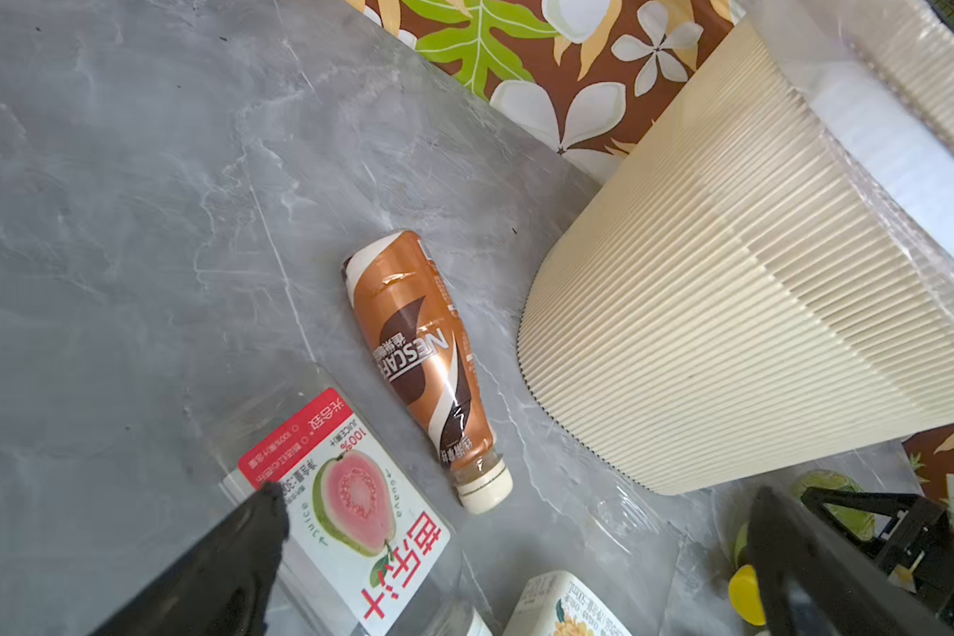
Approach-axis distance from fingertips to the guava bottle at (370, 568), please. 6.0 centimetres
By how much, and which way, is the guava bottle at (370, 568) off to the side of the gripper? 6.2 centimetres to the left
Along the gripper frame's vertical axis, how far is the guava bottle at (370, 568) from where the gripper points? 11.7 centimetres down
